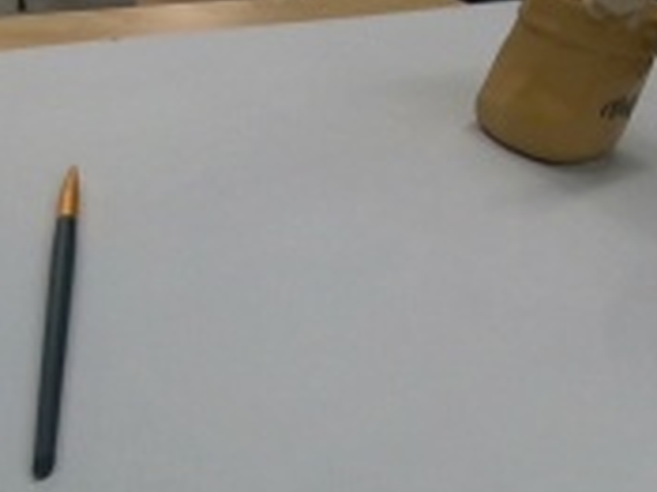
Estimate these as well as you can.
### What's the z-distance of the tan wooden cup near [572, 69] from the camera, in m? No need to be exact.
The tan wooden cup near [572, 69] sits about 0.40 meters away.

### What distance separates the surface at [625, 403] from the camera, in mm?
Maybe 268 millimeters.

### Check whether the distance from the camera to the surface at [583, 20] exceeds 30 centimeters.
yes

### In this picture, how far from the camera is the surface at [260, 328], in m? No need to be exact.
Approximately 0.26 meters.

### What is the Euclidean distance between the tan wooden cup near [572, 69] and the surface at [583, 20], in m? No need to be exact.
Looks like 0.02 meters.

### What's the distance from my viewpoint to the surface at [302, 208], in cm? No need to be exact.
Roughly 33 centimeters from the viewpoint.

